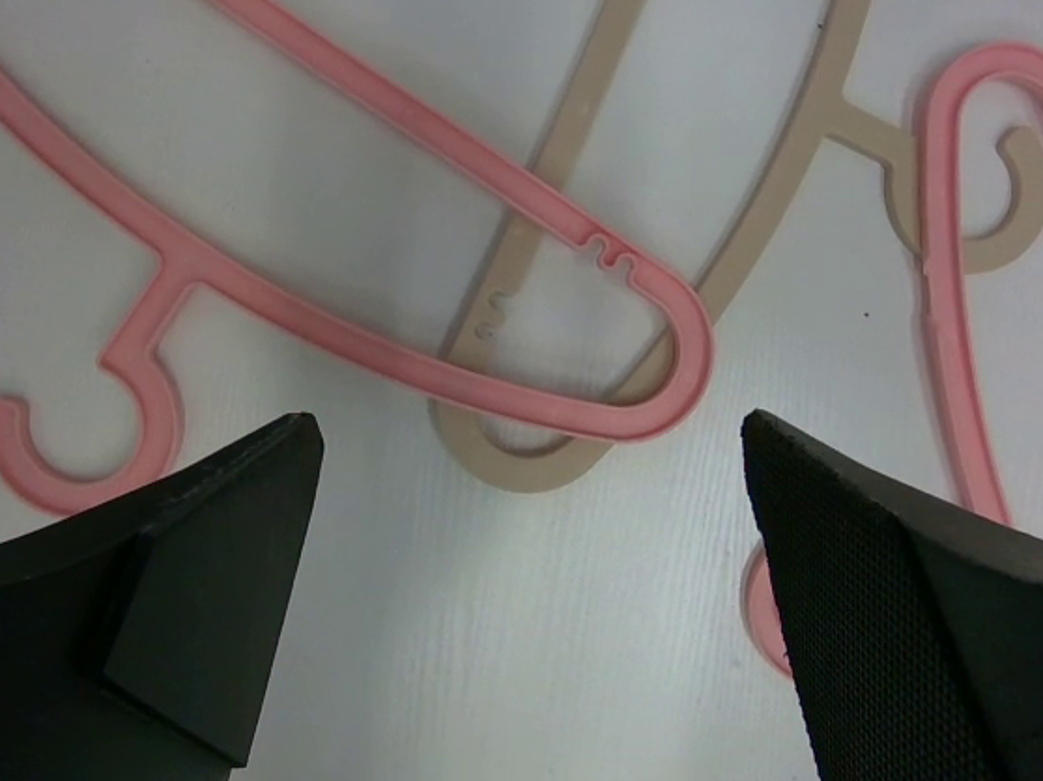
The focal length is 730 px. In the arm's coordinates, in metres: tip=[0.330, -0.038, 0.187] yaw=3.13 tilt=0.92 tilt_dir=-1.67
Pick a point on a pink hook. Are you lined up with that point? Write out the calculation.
Pink hook: pixel (1027, 66)
Going straight down, the gripper lands at: (487, 400)
Gap right in the picture ~ 0.249 m
Gap up in the picture ~ 0.152 m
Picture right, in the arm's axes = (cos(yaw), sin(yaw)) = (cos(3.13), sin(3.13)) = (-1.000, 0.012)
Picture up, in the arm's axes = (-sin(yaw), cos(yaw)) = (-0.012, -1.000)
Move = gap right * picture right + gap up * picture up = 0.249 * (-1.000, 0.012) + 0.152 * (-0.012, -1.000) = (-0.251, -0.149) m
New position = tip + move = (0.330, -0.038) + (-0.251, -0.149) = (0.079, -0.187) m
Length of the move = sqrt((-0.251)**2 + (-0.149)**2) = 0.292 m
Lined up (within 0.02 m)? 0.292 >= 0.02, so no
